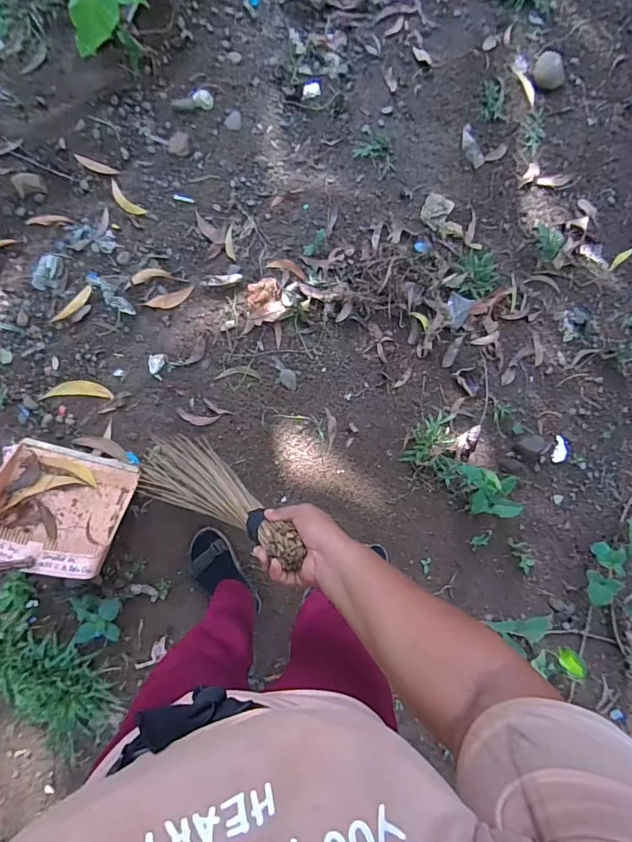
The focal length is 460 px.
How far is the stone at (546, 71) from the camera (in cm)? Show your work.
Edges: (547, 50), (547, 92)
Physical size: about 12.2 cm
Size in the image = 92 - 50 = 42 px
Depth = focal length * physical size / size in the image = 460 * 12.2 / 42 = 133.6 cm
